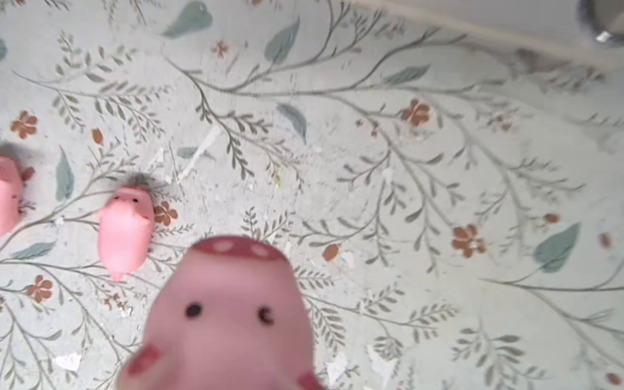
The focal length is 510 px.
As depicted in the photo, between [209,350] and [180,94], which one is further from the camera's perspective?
[180,94]

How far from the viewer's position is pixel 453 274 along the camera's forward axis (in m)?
0.326

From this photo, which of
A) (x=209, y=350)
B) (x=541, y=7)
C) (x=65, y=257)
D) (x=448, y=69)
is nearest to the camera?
(x=209, y=350)

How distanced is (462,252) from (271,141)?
0.127 metres

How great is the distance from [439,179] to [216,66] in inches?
5.85

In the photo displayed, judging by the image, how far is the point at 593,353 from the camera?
334 mm

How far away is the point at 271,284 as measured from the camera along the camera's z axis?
0.089m

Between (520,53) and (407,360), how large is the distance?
18.3 centimetres

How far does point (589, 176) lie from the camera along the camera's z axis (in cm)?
33.3

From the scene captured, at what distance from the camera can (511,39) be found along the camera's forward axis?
0.268 meters

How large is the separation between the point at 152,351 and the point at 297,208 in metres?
0.235

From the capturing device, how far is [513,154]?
0.329 m

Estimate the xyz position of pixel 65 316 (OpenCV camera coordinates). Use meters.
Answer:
(-0.151, 0.069, 0.303)

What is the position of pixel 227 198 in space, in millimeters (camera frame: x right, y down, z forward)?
(-54, 1, 312)

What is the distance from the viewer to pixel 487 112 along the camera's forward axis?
327 mm

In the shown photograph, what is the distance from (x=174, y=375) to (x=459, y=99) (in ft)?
0.914

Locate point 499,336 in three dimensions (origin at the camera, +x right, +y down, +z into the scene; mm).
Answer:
(102, 72, 329)

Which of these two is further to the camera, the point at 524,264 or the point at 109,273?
the point at 524,264

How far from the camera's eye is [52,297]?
0.991 feet

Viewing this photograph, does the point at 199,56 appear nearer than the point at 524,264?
Yes

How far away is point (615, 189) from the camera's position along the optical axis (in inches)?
13.19

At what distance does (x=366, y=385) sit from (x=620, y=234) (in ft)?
0.547

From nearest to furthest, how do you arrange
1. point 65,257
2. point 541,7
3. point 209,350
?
point 209,350 < point 541,7 < point 65,257
